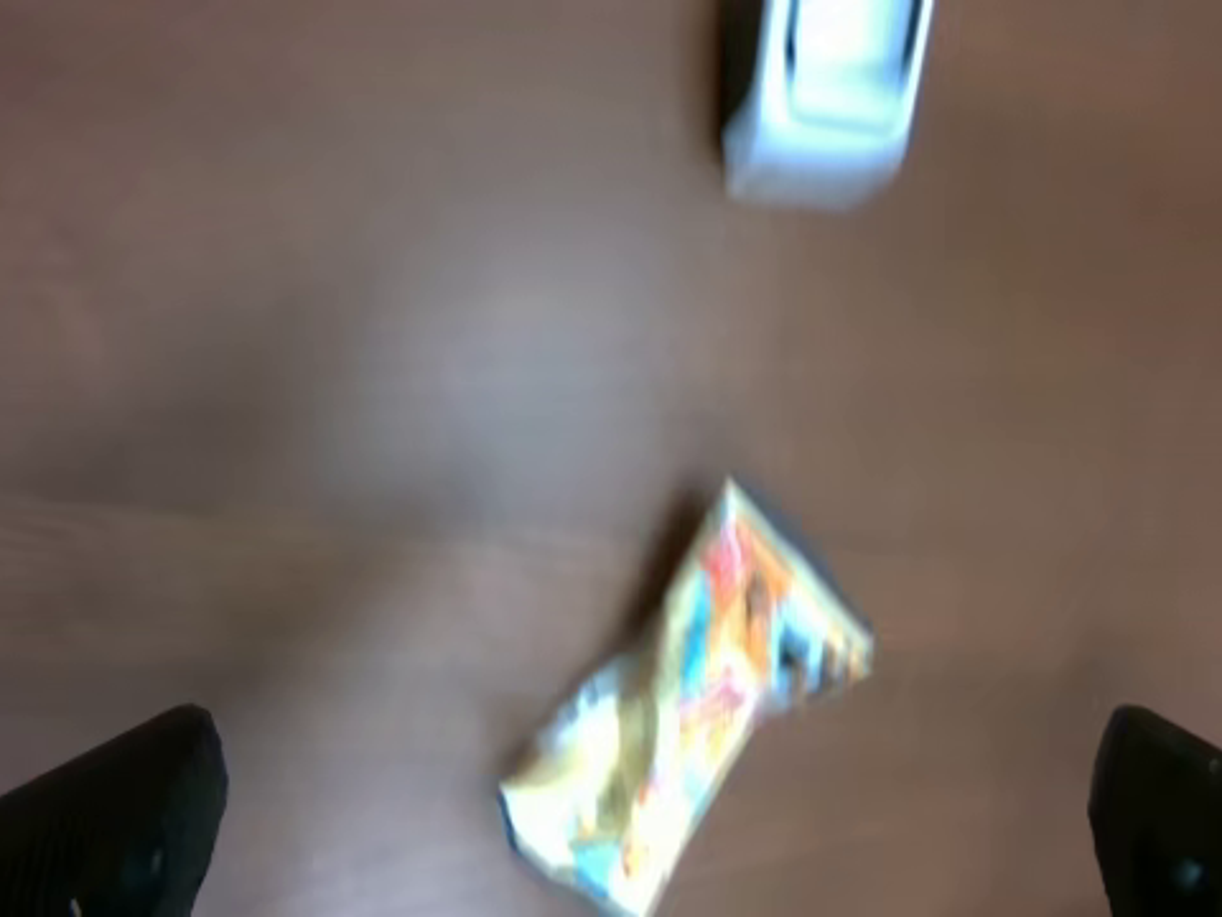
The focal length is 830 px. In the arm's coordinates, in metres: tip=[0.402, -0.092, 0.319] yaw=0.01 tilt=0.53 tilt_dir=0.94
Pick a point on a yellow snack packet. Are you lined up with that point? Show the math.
Yellow snack packet: pixel (754, 645)
Going straight down, the gripper lands at: (418, 503)
Gap right in the image ≈ 0.165 m
Gap up in the image ≈ -0.074 m
Image right, in the arm's axes = (cos(yaw), sin(yaw)) = (cos(0.01), sin(0.01)) = (1.000, 0.010)
Image up, in the arm's axes = (-sin(yaw), cos(yaw)) = (-0.010, 1.000)
Move = gap right * image right + gap up * image up = 0.165 * (1.000, 0.010) + (-0.074) * (-0.010, 1.000) = (0.166, -0.072) m
Target = tip + move = (0.402, -0.092) + (0.166, -0.072) = (0.568, -0.164) m
Length of the move = sqrt(0.166^2 + (-0.072)^2) = 0.181 m
Lined up (within 0.02 m)? 0.181 >= 0.02, so no
